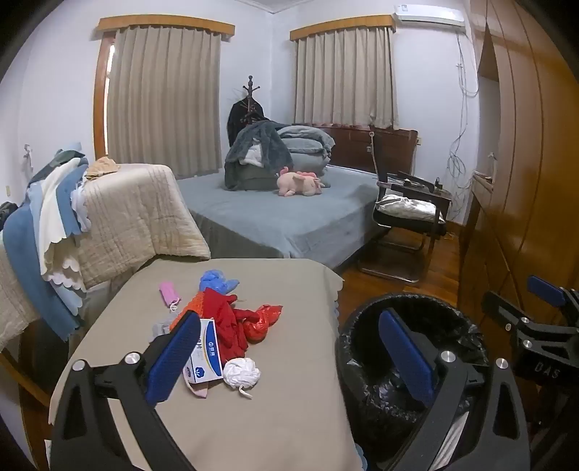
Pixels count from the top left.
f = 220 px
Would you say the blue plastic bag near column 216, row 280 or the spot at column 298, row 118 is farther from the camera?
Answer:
the spot at column 298, row 118
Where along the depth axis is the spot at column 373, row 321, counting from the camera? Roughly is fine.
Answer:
around 18 inches
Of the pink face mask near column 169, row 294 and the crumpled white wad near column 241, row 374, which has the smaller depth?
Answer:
the crumpled white wad
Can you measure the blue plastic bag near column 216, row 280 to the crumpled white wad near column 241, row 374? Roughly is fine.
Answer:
around 10 inches
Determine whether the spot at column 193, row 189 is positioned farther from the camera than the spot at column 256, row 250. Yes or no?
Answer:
yes
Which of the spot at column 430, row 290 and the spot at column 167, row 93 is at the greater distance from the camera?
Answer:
the spot at column 167, row 93
